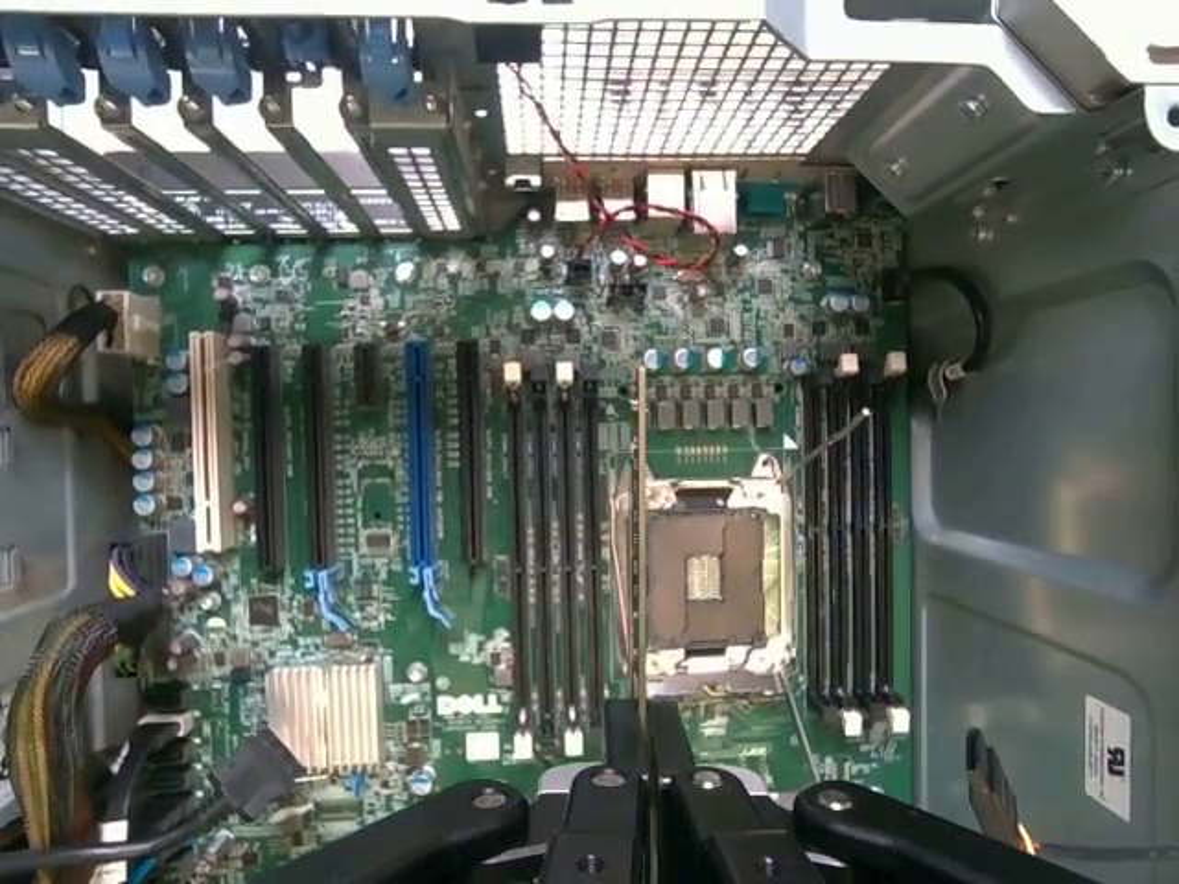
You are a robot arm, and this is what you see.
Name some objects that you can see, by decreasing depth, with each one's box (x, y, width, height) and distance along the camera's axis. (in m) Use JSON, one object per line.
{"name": "black memory slot", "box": [847, 379, 28, 326], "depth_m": 0.313}
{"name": "black memory slot", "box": [816, 385, 19, 320], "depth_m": 0.313}
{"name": "black memory slot", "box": [871, 385, 24, 317], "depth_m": 0.312}
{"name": "black memory slot", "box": [803, 378, 26, 329], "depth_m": 0.311}
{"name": "black memory slot", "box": [825, 381, 24, 324], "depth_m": 0.310}
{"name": "black memory slot", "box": [531, 372, 25, 365], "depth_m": 0.303}
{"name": "black memory slot", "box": [556, 389, 24, 320], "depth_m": 0.303}
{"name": "black memory slot", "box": [508, 390, 24, 319], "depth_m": 0.303}
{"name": "black memory slot", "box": [580, 379, 24, 345], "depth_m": 0.299}
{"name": "black expansion slot", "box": [455, 341, 31, 226], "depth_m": 0.296}
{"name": "black expansion slot", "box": [352, 343, 33, 66], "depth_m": 0.296}
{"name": "green motherboard", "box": [131, 215, 783, 667], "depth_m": 0.294}
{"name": "black memory slot", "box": [249, 346, 38, 229], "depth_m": 0.293}
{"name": "black memory slot", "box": [300, 344, 37, 223], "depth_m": 0.293}
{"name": "blue expansion slot", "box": [405, 341, 46, 287], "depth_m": 0.292}
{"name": "white expansion slot", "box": [188, 332, 50, 220], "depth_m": 0.282}
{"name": "black cable connector", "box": [210, 727, 96, 94], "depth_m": 0.251}
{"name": "braided cable bundle", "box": [13, 293, 118, 167], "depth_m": 0.227}
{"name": "braided cable bundle", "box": [6, 608, 112, 241], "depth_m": 0.213}

